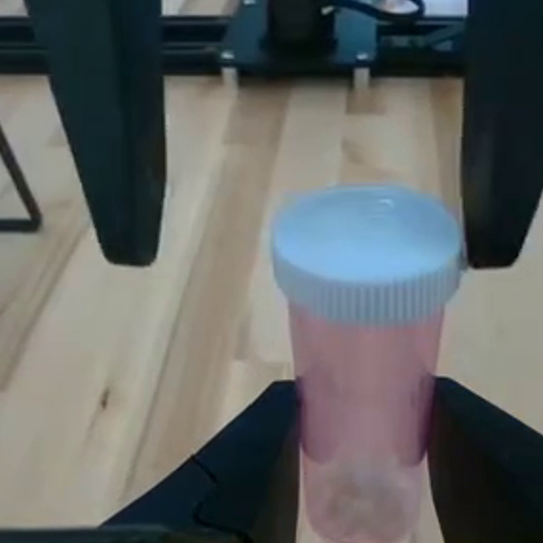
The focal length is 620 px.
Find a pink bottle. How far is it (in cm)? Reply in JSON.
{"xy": [365, 240], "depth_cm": 8.9}
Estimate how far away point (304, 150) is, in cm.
44.5
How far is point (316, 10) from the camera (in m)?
0.488
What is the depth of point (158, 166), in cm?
8.6
